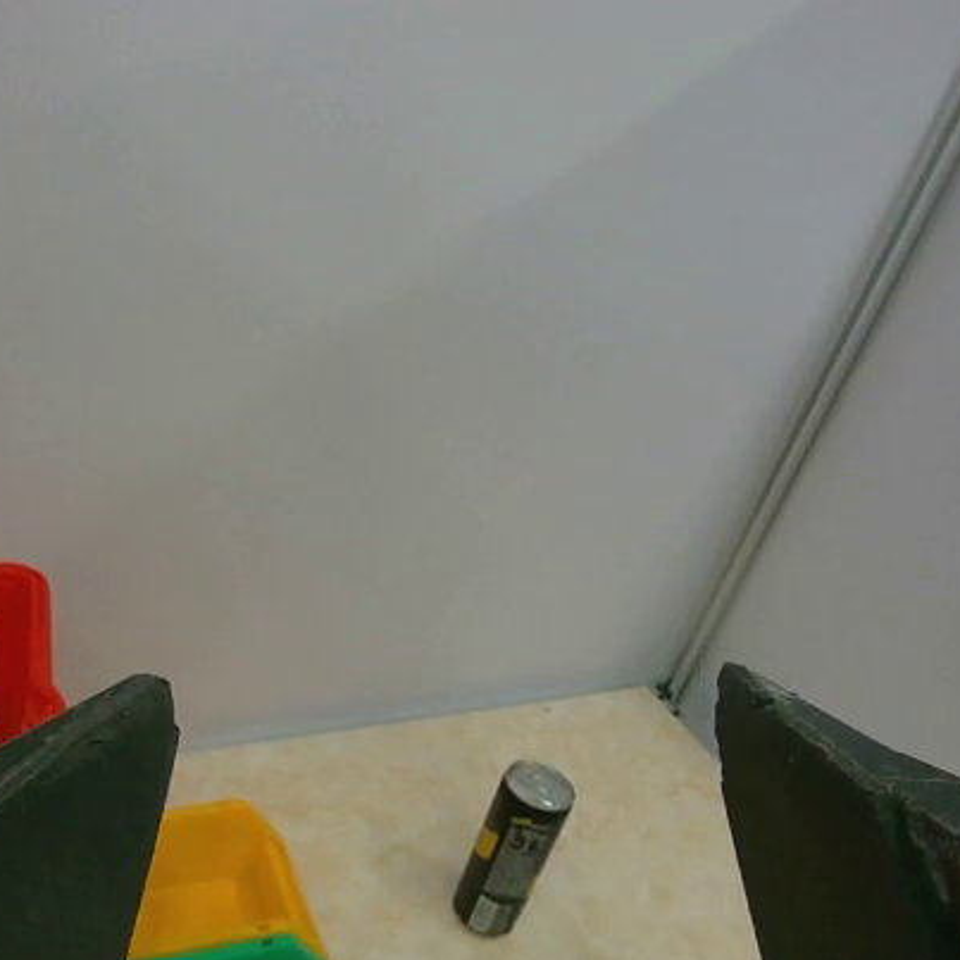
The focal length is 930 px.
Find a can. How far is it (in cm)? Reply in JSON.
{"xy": [534, 796], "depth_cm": 69.1}
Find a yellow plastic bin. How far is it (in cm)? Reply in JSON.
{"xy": [222, 882], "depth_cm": 72.3}
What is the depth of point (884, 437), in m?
0.934
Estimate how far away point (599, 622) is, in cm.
104.2
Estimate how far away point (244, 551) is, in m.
0.765
